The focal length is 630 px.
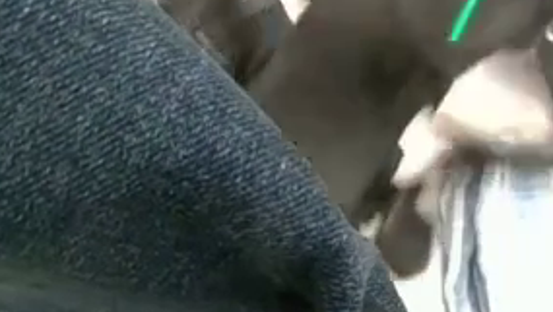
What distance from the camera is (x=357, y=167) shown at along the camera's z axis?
22.5cm

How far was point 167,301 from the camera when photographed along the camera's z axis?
10.9 cm

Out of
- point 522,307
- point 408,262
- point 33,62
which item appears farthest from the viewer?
point 522,307

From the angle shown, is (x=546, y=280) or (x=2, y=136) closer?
(x=2, y=136)

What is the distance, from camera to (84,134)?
0.314 ft

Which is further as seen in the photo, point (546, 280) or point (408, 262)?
point (546, 280)

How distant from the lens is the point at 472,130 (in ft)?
2.014

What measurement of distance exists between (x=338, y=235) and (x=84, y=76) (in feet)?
0.148

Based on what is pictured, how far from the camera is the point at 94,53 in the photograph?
0.094m

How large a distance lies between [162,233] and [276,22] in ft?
0.550

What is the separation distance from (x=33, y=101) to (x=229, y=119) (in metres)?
0.029

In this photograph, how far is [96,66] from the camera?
0.094 meters

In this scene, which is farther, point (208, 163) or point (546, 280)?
point (546, 280)

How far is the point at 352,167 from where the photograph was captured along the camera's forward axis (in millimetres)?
224

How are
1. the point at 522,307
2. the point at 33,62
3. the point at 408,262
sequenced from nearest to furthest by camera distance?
the point at 33,62
the point at 408,262
the point at 522,307

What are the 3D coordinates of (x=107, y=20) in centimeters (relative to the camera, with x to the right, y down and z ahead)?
(-2.5, -2.0, 9.5)

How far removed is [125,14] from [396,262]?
19.4cm

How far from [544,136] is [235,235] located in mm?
645

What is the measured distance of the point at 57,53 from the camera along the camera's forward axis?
94mm

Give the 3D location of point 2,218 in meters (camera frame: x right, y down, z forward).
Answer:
(-0.044, 0.010, 0.100)

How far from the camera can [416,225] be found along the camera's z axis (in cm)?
27.1

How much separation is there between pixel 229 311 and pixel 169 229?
0.019m

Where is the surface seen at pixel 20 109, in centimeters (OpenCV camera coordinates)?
(-3.9, -0.7, 9.5)
